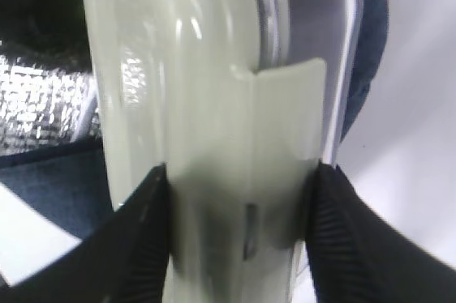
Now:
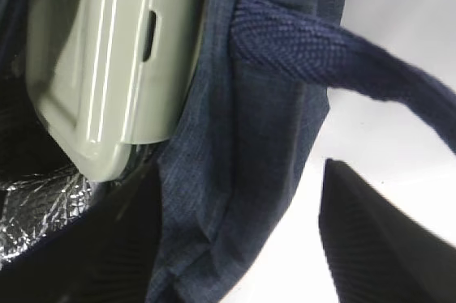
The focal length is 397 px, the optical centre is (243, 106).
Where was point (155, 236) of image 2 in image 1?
on the gripper
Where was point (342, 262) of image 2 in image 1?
on the gripper
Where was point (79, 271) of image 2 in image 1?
on the gripper
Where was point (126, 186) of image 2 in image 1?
on the gripper
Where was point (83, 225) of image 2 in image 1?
on the gripper
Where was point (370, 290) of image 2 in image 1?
on the gripper
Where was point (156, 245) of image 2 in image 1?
on the gripper
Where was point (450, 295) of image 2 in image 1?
on the gripper
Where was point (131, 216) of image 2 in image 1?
on the gripper
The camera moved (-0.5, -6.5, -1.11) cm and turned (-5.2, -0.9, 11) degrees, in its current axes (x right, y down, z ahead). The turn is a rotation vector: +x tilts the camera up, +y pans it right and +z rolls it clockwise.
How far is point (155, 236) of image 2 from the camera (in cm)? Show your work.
Same point in image 1: it moves with the camera, so can't triangulate
Depth by eye ≈ 11.1 cm
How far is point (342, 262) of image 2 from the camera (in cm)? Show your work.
Same point in image 1: it moves with the camera, so can't triangulate
Depth by eye ≈ 10.2 cm
